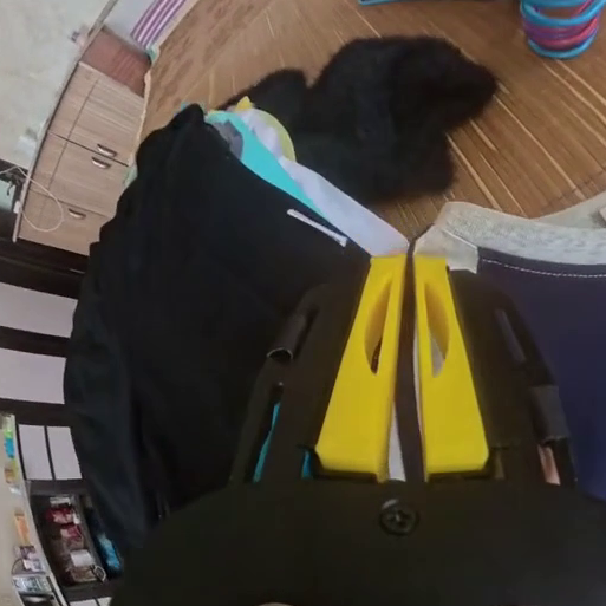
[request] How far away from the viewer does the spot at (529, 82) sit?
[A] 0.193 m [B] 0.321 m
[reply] A
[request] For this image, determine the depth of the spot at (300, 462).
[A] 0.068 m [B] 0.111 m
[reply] A
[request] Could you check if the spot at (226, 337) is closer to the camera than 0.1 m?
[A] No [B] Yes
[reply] A
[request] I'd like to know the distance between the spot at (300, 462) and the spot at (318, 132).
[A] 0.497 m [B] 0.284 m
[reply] B
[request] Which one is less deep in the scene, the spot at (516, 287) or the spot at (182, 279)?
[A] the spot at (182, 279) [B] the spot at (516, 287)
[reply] B
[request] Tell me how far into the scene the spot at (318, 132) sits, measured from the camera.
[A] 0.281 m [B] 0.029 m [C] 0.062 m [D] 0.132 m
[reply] A
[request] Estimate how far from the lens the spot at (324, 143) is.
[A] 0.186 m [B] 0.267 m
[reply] B
